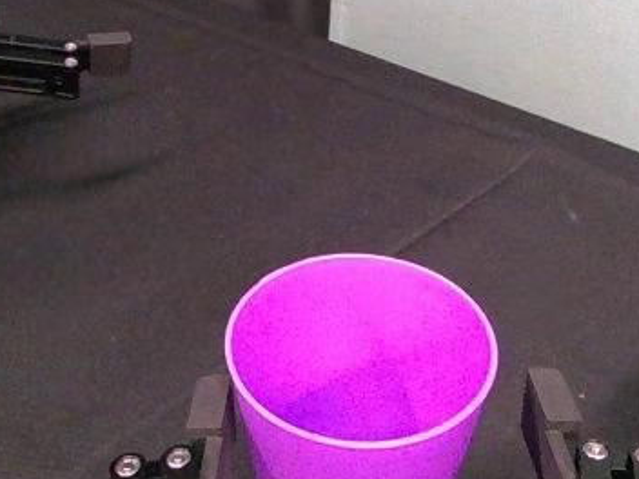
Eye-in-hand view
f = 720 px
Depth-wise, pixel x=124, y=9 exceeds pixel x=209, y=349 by 32.6 cm.
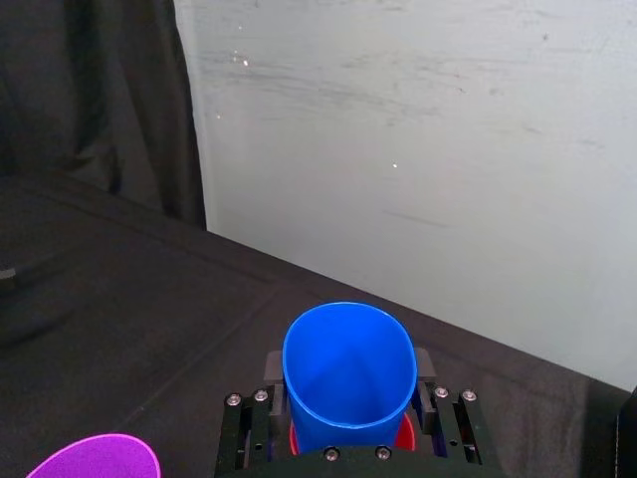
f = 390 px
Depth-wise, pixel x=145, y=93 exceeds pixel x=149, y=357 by 41.8 cm.
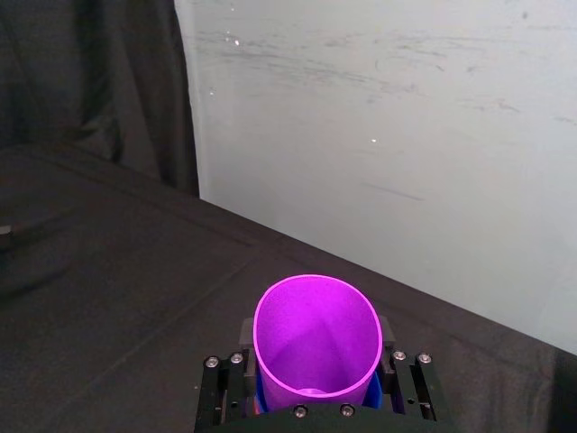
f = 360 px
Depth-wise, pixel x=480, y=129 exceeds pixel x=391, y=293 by 16.6 cm.
